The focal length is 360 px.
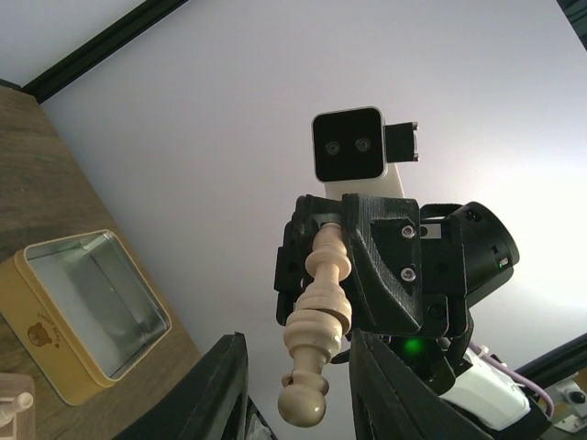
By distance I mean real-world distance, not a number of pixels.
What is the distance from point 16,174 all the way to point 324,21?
59.9cm

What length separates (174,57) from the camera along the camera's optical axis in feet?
2.365

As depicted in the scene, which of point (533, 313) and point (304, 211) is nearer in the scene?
point (304, 211)

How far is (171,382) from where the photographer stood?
575mm

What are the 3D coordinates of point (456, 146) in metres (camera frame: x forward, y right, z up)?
(0.721, 0.321, 0.155)

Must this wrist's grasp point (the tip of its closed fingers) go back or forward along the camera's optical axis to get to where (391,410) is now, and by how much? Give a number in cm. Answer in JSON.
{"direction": "back", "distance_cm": 3.3}

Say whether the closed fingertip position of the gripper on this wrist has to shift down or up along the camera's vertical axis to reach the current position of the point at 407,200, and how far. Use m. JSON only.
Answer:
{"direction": "up", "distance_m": 0.046}

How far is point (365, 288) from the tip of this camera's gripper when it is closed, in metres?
0.057

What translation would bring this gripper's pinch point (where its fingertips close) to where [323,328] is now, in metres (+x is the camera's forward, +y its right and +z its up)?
(0.000, 0.006, 0.007)

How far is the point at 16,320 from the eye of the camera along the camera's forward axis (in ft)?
1.257

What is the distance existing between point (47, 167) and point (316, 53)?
0.532 m

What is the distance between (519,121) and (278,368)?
2.326 ft

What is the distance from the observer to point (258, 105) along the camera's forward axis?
0.725 meters

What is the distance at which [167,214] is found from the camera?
745 millimetres

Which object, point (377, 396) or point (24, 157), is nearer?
point (377, 396)

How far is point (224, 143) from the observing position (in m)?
0.733

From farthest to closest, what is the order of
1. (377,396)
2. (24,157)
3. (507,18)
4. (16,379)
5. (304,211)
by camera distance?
(507,18) → (24,157) → (16,379) → (304,211) → (377,396)

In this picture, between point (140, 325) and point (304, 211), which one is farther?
point (140, 325)

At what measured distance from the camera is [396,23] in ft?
2.315

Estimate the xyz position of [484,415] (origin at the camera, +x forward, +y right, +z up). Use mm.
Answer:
(390, 206, -212)

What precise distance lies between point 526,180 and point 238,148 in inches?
23.18

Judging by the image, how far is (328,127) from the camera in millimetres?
217

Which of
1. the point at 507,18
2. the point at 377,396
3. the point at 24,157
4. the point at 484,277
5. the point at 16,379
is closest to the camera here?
the point at 377,396

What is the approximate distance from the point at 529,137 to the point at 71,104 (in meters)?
0.934

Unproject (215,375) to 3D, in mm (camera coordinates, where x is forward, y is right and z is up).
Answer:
(68, -16, -29)

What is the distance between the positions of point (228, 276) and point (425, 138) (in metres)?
0.490

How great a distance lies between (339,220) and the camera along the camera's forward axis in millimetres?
136
